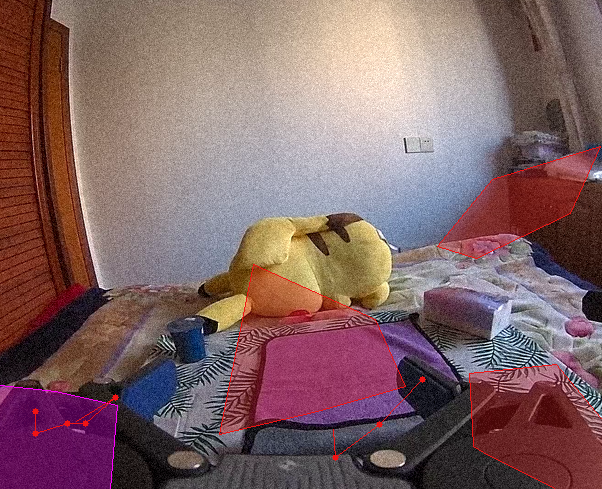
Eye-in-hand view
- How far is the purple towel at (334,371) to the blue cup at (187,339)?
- 24.3cm
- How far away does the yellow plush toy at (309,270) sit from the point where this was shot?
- 74.7cm
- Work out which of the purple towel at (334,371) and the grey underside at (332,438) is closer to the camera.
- the grey underside
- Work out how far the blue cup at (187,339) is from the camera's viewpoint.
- 52.3cm
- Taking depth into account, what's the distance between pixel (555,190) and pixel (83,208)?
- 247.2cm
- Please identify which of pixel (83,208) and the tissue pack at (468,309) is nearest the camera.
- the tissue pack at (468,309)
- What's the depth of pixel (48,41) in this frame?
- 68.6cm
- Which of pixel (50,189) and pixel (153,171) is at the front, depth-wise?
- pixel (50,189)
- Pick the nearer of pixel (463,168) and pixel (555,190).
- pixel (555,190)
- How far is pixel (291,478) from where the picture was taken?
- 5.1cm
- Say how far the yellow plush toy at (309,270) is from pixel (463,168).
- 140.4cm
